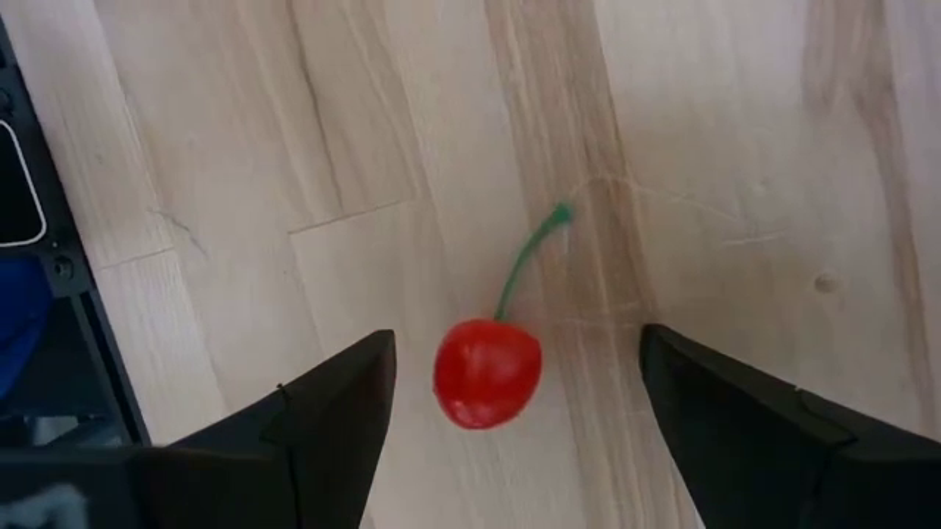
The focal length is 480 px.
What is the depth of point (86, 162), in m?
0.14
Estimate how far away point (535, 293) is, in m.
0.10
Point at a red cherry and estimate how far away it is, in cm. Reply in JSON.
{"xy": [488, 365], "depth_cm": 10.0}
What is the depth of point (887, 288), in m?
0.09
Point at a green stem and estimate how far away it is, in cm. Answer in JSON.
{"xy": [560, 218], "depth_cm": 9.9}
